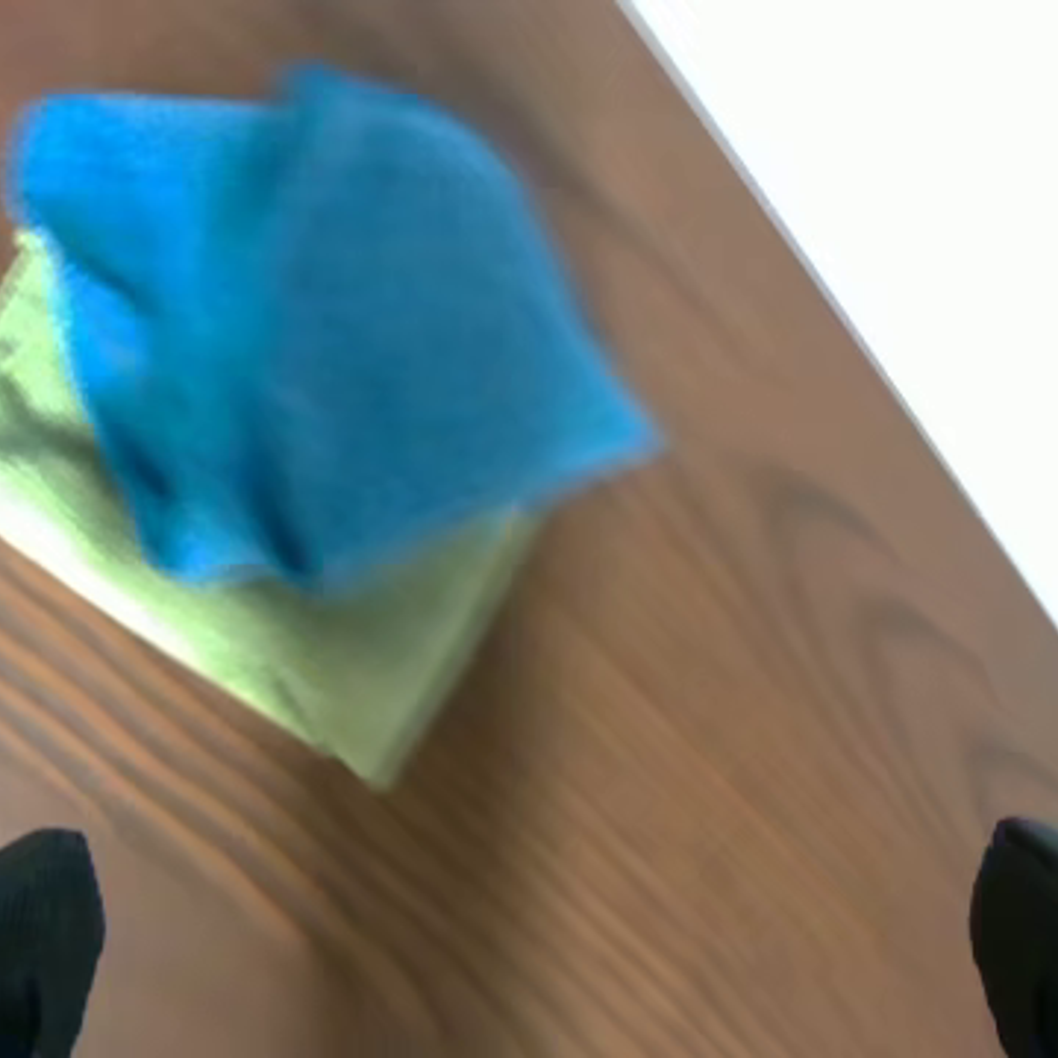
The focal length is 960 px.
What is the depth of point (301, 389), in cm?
27.1
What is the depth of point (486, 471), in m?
0.320
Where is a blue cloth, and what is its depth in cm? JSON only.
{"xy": [351, 392], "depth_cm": 28.2}
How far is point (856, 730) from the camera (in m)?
0.451
